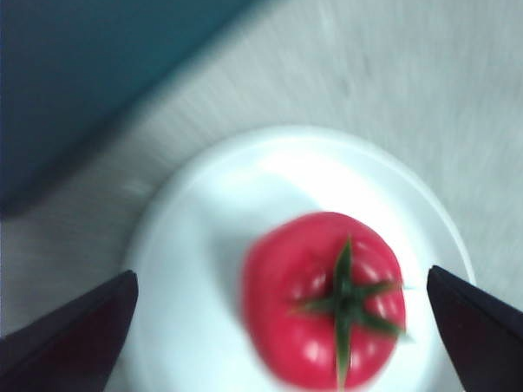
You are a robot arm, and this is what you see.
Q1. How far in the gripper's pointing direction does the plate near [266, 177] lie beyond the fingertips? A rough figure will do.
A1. Approx. 5 inches

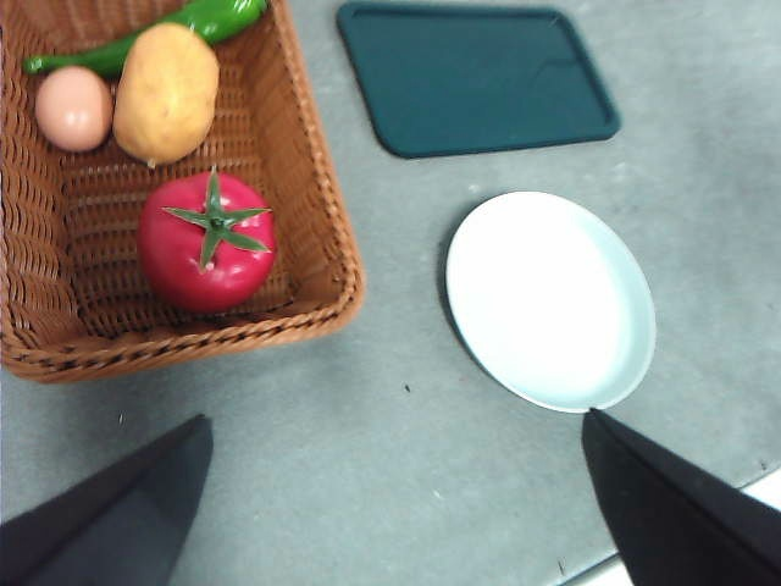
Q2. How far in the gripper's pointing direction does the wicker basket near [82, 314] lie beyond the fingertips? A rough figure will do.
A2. Approx. 8 inches

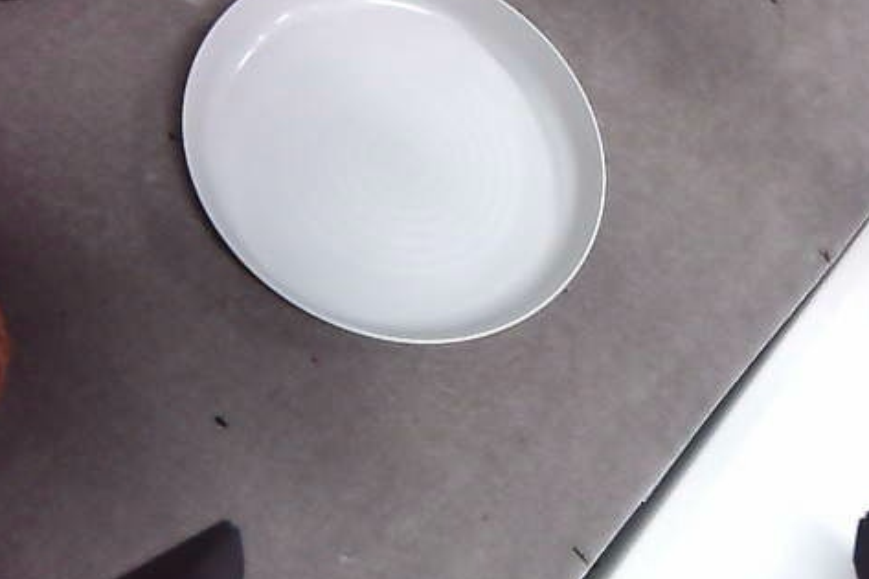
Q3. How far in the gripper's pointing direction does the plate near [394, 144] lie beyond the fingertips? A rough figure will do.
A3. Approx. 11 inches

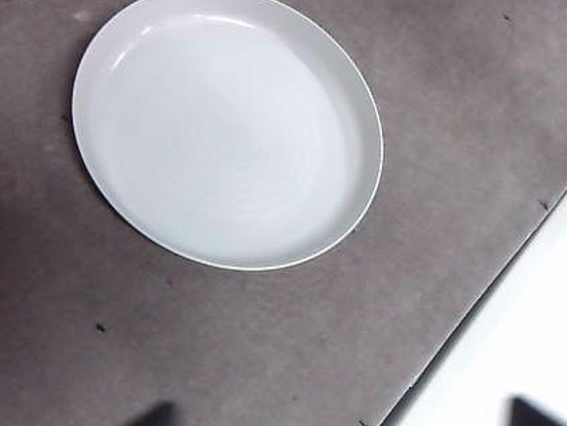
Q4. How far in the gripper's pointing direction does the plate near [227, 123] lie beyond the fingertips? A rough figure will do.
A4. Approx. 11 inches

